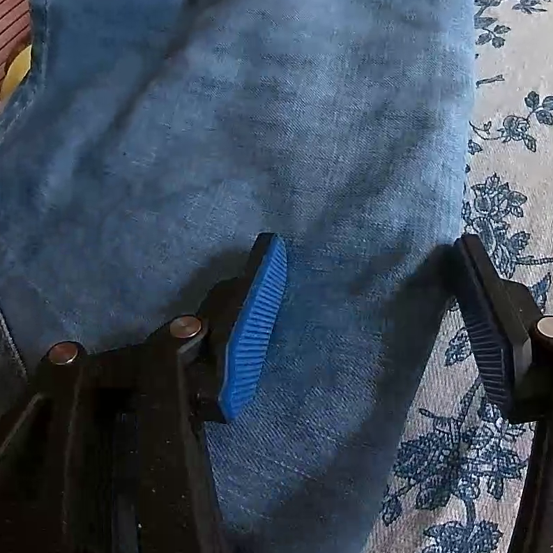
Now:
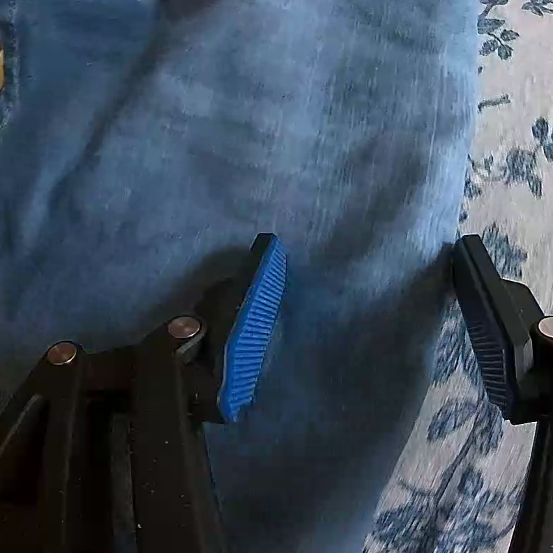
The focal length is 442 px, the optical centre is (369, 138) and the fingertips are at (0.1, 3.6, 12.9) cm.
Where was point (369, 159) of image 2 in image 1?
[382, 117]
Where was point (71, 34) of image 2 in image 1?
[100, 23]
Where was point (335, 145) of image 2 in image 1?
[351, 103]
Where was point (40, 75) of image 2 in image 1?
[67, 61]
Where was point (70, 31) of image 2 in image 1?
[99, 21]
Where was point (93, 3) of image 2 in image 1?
out of view
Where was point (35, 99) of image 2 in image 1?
[61, 82]
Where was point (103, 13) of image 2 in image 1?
[132, 5]
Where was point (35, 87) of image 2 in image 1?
[61, 72]
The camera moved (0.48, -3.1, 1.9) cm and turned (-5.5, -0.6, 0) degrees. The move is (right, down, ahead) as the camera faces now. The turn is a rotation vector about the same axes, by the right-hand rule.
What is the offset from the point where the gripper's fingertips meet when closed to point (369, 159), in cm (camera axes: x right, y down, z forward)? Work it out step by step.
Match in image 1: (382, 117)
Lens distortion: small
With the camera's turn undone = (382, 117) rotated by (5.5, 0.6, 0) degrees = (387, 74)
Parallax in y = 74 - 159 = -85 px
Pixels from centre = 74 - 138 = -64 px
Depth = (focal length · move down - pixels from centre · move ahead) / parallax = (442 · (-3.1) - (-64) · 1.9) / (-85) = (-1370.2 - (-121.6)) / (-85) = -1248.6 / (-85) = 14.7 cm
Right of the camera = (x - centre x) · depth / focal length = (369 - 369) · 14.7 / 442 = 0.0 cm
Down from the camera = (y - centre y) · depth / focal length = (159 - 138) · 14.7 / 442 = 0.7 cm
From the fingertips = (right, down, depth) - fingertips = (0.0, 0.7, 14.7) - (0.1, 3.6, 12.9) = (-0.1, -2.9, 1.8) cm
Would the fingertips close on that exact spot? no
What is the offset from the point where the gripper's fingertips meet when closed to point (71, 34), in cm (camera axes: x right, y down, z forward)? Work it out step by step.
Match in image 1: (100, 23)
Lens distortion: noticeable, but triangulation still works here
With the camera's turn undone = (100, 23) rotated by (5.5, 0.6, 0) degrees = (98, -23)
Parallax in y = -23 - 34 = -57 px
Pixels from centre = -23 - 138 = -161 px
Depth = (focal length · move down - pixels from centre · move ahead) / parallax = (442 · (-3.1) - (-161) · 1.9) / (-57) = (-1370.2 - (-305.9)) / (-57) = -1064.3 / (-57) = 18.7 cm
Right of the camera ≈ -15.5 cm
Down from the camera ≈ -5.4 cm
From the fingertips = (right, down, depth) - fingertips = (-15.5, -5.4, 18.7) - (0.1, 3.6, 12.9) = (-15.6, -9.0, 5.8) cm
Would the fingertips close on that exact spot? no
